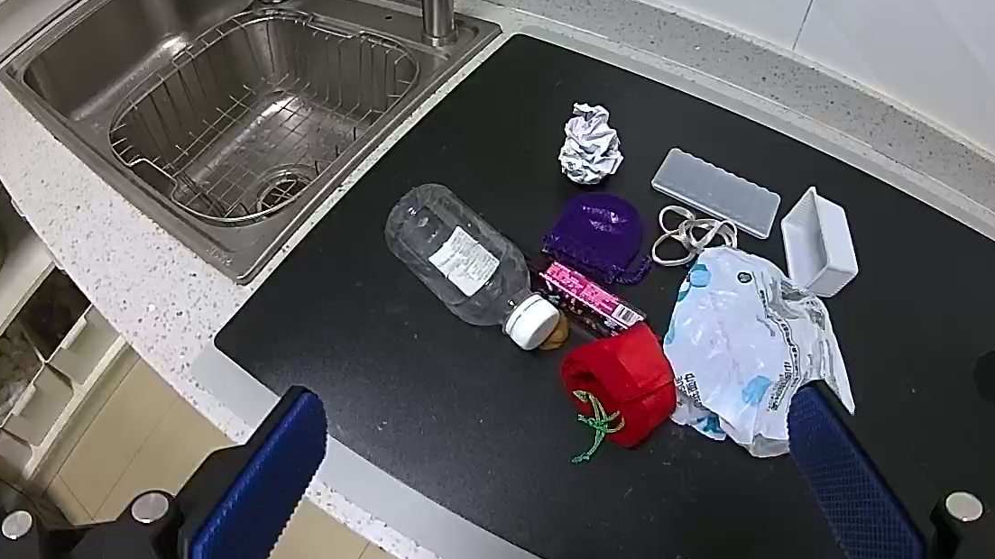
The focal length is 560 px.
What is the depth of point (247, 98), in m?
0.657
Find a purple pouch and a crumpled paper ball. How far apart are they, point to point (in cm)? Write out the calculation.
Purple pouch: pixel (599, 233), depth ≈ 42.2 cm
Crumpled paper ball: pixel (592, 143), depth ≈ 43.3 cm
Difference across the image ≈ 7.1 cm
Depth difference = 43.3 − 42.2 = 1.1 cm
Total distance = √(difference across the image² + depth difference²) = √(7.1² + 1.1²) = 7.2 cm
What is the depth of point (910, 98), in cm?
48.5
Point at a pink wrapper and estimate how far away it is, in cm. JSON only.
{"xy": [590, 294], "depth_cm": 36.8}
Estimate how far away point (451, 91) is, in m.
0.523
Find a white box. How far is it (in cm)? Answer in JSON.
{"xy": [822, 242], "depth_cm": 38.6}
